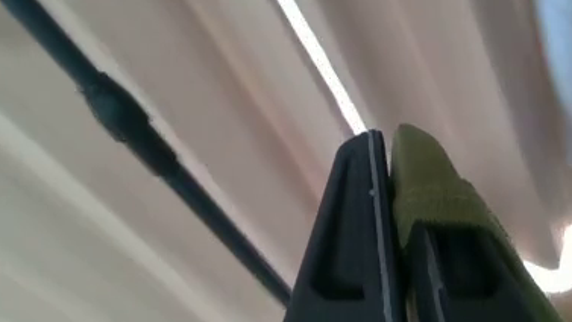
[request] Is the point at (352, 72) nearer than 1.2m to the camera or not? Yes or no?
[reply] yes
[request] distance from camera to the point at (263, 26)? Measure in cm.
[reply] 62.0cm
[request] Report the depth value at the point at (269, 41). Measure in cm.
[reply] 63.6cm
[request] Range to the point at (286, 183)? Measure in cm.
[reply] 83.6cm
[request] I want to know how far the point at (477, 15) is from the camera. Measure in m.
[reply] 0.590m
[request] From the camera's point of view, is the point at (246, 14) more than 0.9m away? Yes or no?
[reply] no
